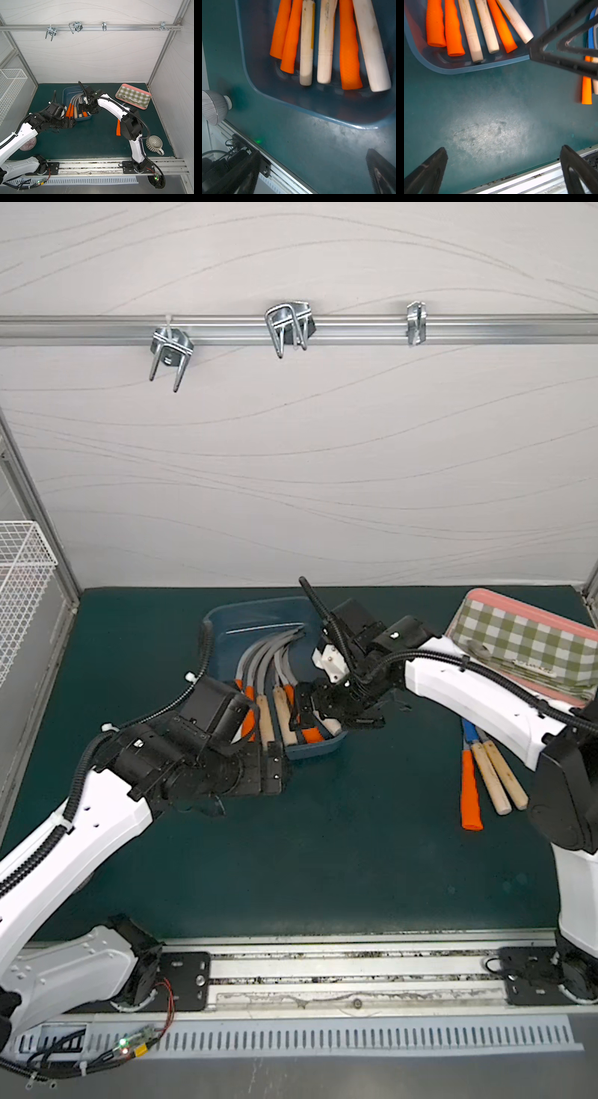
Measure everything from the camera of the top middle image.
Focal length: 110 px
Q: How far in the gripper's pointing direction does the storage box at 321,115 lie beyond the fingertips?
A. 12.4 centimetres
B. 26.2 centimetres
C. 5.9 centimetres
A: C
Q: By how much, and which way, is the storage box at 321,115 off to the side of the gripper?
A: 1.5 centimetres to the right
